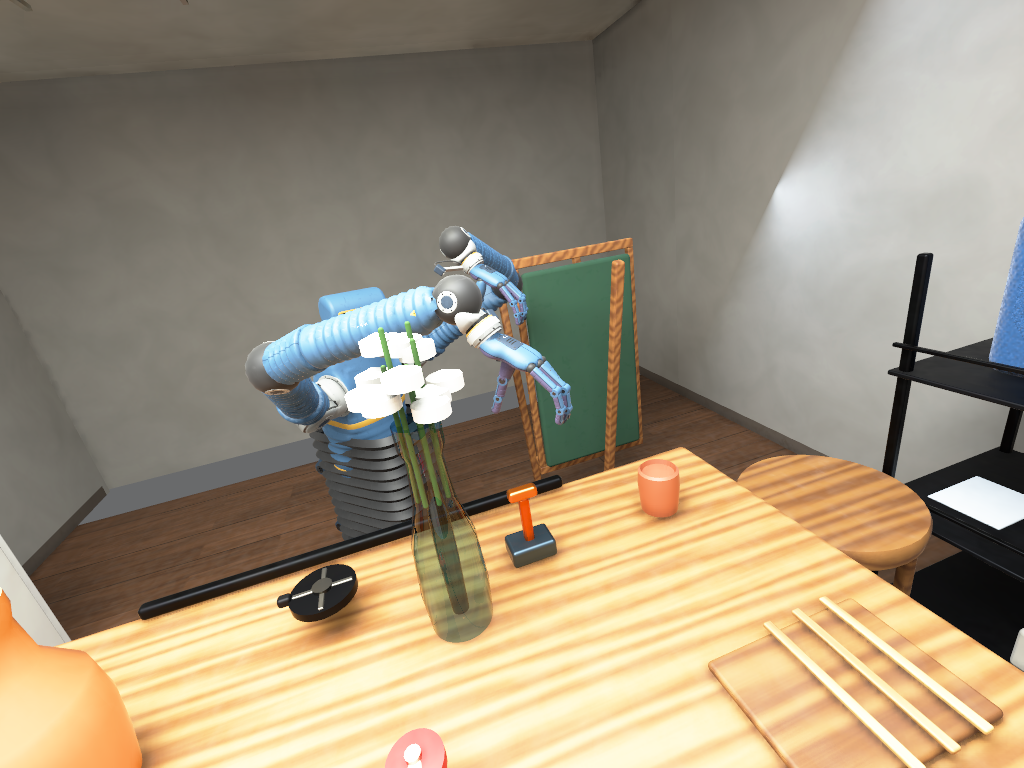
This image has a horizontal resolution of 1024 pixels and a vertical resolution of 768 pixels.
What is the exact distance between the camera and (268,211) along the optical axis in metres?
3.347

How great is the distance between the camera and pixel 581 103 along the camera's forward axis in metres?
3.782

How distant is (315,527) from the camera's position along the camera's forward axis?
2.703 m

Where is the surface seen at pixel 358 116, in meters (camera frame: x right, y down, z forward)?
(-1.111, -1.936, 3.339)

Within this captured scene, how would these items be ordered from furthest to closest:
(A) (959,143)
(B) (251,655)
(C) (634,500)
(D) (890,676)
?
1. (A) (959,143)
2. (C) (634,500)
3. (B) (251,655)
4. (D) (890,676)

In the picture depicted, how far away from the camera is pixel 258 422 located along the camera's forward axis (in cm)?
376.5

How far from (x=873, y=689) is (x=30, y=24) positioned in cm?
375.9

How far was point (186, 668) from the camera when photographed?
0.826 meters

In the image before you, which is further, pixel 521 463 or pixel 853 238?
pixel 521 463

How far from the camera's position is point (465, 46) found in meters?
3.320

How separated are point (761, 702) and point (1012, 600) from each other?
5.487 feet

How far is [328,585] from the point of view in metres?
0.840

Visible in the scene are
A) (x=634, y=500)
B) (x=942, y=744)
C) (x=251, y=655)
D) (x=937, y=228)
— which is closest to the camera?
(x=942, y=744)

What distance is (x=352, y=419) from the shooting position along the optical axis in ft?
5.250

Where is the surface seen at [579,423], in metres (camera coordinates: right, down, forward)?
(0.328, 0.192, 2.239)

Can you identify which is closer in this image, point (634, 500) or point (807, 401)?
point (634, 500)

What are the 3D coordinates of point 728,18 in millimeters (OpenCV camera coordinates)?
(1132, -1910, 2411)

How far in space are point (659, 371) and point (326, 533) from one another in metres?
2.765

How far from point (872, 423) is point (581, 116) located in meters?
3.110

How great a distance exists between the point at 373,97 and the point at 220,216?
4.543ft

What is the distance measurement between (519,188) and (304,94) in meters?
1.676

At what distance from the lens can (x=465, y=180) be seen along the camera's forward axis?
3.689m

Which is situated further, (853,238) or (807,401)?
(807,401)
